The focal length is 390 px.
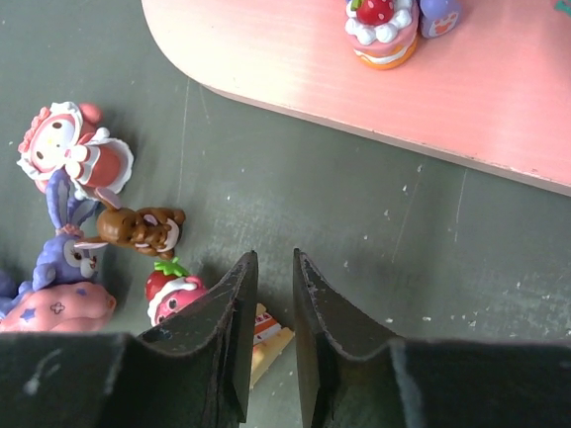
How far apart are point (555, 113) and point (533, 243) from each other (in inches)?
2.03

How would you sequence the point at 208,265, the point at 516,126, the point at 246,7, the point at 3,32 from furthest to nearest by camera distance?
1. the point at 3,32
2. the point at 208,265
3. the point at 246,7
4. the point at 516,126

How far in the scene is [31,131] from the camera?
0.749ft

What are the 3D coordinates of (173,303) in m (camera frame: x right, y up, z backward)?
(-0.052, -0.042, -0.179)

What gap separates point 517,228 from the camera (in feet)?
0.505

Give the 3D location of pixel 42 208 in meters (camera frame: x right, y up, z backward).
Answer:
(-0.171, 0.004, -0.269)

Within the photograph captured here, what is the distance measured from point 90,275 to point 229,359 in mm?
171

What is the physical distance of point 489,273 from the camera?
0.156 m

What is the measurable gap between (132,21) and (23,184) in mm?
142

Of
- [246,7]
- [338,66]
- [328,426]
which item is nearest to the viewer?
[328,426]

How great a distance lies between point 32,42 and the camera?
0.294 metres

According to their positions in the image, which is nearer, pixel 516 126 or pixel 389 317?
pixel 516 126

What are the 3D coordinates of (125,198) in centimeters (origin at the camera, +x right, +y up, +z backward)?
(-9.9, 1.0, -23.9)

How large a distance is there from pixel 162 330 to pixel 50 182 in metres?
0.177

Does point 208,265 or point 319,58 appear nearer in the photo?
point 319,58

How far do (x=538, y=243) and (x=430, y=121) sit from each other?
65mm

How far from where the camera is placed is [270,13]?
0.176m

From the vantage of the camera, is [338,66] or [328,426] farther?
[338,66]

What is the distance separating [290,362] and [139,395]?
0.158m

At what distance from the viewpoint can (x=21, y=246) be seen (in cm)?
27.4

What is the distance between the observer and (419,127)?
145 mm

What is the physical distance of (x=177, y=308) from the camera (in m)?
0.175

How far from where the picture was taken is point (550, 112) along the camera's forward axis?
0.420ft
